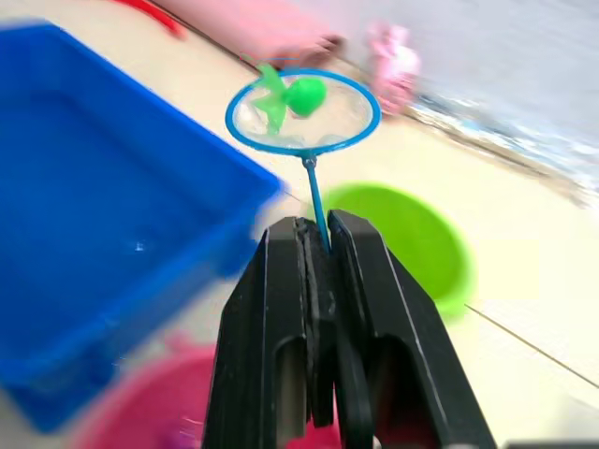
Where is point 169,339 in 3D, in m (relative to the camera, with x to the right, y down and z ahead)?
(-0.092, 0.084, 0.259)

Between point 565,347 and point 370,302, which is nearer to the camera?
point 370,302

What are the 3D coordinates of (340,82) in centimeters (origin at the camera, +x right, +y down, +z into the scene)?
(2.1, -7.2, 19.3)

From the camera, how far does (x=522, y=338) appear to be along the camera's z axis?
35.3cm

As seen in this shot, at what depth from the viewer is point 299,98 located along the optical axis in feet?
0.585

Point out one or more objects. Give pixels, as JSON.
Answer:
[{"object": "net", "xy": [303, 110]}]

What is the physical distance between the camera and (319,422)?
2.58 inches

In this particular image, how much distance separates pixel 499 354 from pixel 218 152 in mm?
311

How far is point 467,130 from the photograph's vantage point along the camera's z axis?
60.2 centimetres

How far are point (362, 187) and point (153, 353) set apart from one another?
192 mm

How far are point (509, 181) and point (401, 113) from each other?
19.5 centimetres

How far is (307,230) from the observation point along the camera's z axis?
3.22 inches

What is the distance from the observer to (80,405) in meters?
0.219

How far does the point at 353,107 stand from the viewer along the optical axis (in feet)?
0.586

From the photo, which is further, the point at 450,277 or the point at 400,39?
the point at 400,39

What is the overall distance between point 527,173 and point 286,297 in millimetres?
643

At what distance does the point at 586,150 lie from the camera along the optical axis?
1.975 feet

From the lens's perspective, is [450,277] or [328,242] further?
[450,277]
